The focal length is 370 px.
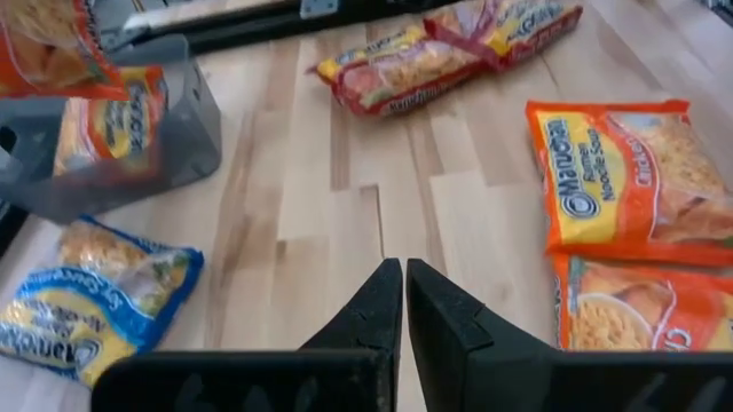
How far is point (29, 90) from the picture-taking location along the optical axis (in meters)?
0.268

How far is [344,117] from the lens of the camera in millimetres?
384

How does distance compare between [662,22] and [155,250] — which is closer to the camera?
[155,250]

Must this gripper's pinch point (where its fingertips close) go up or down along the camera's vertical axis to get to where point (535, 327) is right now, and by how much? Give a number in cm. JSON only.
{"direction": "down", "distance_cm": 5.6}

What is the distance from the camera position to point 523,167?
1.008ft

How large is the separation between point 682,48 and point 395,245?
34.8cm

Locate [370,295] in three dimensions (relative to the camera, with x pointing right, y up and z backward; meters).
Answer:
(0.000, -0.018, -0.079)

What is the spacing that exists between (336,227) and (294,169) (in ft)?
0.269

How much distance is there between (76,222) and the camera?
310 mm

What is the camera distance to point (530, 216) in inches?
10.99

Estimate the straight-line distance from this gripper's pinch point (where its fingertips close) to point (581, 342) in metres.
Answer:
0.149

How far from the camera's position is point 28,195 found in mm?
313

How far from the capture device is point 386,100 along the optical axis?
0.343 m

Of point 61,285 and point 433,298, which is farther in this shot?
point 61,285

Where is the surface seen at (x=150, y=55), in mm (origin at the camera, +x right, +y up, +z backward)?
(-228, 161, -383)

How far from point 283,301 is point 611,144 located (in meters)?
0.268

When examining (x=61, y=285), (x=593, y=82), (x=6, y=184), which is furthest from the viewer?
(x=593, y=82)

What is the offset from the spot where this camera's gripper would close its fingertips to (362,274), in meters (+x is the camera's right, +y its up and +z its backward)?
(-0.015, -0.029, -0.166)

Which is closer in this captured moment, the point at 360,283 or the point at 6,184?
the point at 360,283

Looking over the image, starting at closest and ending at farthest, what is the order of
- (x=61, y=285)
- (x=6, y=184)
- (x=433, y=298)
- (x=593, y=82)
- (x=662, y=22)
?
(x=433, y=298) → (x=61, y=285) → (x=6, y=184) → (x=593, y=82) → (x=662, y=22)

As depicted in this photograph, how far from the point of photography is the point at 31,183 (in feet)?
1.013

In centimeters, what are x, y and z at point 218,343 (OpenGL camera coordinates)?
(-10.7, -9.5, -26.2)

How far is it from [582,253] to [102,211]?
1.364 ft

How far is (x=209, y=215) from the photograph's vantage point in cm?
33.5

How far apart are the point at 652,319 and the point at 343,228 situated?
0.676 feet

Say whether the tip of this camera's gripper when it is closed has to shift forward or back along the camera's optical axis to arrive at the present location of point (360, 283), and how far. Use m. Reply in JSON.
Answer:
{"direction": "forward", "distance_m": 0.162}

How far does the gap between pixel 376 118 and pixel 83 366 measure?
0.306 metres
